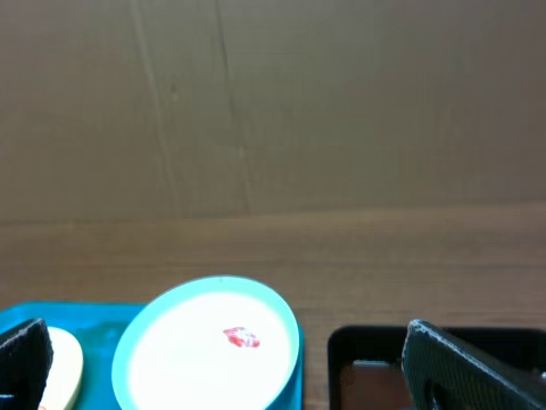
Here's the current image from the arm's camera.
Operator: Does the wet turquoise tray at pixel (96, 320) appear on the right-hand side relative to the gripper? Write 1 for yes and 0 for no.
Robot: 0
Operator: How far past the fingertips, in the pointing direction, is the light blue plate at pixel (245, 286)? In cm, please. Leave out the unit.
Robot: 28.0
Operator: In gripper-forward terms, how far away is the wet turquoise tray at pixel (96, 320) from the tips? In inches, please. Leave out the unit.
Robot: 11.6
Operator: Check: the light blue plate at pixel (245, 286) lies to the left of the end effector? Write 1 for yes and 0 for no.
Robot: 0
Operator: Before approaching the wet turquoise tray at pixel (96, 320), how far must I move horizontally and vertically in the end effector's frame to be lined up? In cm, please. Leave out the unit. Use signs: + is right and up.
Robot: (-16.9, -26.3)
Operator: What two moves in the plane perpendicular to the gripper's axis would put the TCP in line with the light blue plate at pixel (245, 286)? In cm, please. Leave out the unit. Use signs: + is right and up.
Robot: (2.1, -19.6)
